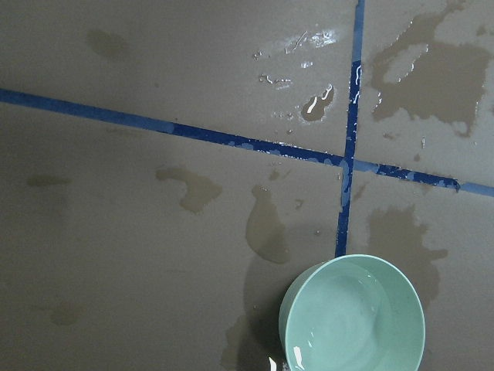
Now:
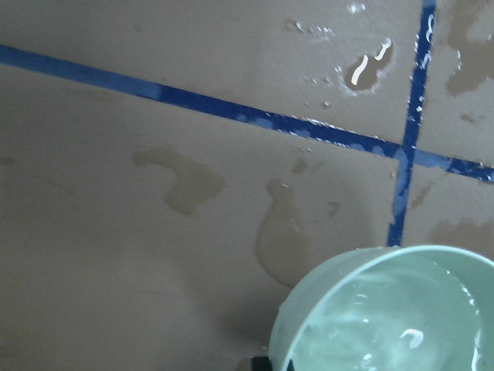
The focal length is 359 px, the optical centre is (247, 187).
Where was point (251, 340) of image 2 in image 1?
[247, 301]
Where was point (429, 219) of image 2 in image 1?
[366, 209]
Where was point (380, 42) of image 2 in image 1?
[324, 87]
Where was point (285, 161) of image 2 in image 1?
[263, 172]
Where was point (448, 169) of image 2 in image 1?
[377, 172]
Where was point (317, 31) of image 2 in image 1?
[281, 81]
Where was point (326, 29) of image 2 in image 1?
[287, 80]
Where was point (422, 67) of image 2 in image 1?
[354, 103]
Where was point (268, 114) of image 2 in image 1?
[250, 139]
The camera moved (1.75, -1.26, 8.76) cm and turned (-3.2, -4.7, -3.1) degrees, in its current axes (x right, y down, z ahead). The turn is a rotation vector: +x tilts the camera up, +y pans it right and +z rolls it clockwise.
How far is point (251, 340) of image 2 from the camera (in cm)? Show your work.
Same point in image 1: (247, 301)
Lens distortion: small
Without the rotation = (247, 301) rotated by (3.2, 4.7, 3.1) degrees = (271, 280)
Disparity in y = 280 - 340 = -60 px
Pixels from centre = 280 - 187 = 93 px
Depth = (focal length × move down - pixels from centre × move ahead) / disparity = (359 × (-1.26) - 93 × 8.76) / (-60) = (-452.34 - 814.68) / (-60) = -1267.02 / (-60) = 21.1 cm
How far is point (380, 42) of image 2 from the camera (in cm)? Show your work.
Same point in image 1: (324, 87)
Lens distortion: small
Without the rotation = (324, 87) rotated by (3.2, 4.7, 3.1) degrees = (363, 68)
Disparity in y = 68 - 42 = 26 px
Pixels from centre = 68 - 187 = -119 px
Depth = (focal length × move down - pixels from centre × move ahead) / disparity = (359 × (-1.26) - (-119) × 8.76) / 26 = (-452.34 - (-1042.44)) / 26 = 590.1 / 26 = 22.7 cm
